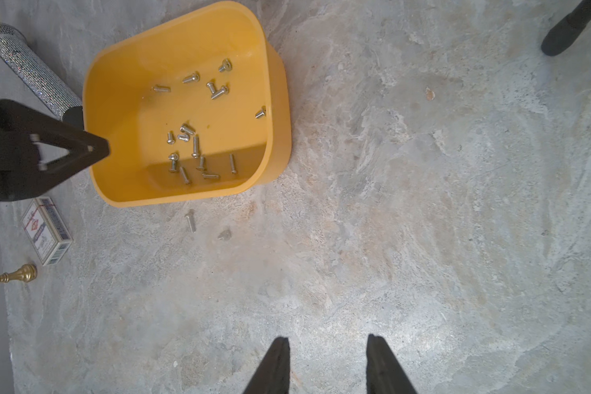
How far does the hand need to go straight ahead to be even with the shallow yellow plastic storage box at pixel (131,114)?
308 mm

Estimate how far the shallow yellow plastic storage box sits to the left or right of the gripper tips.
271 mm left

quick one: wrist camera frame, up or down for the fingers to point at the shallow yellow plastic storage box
up

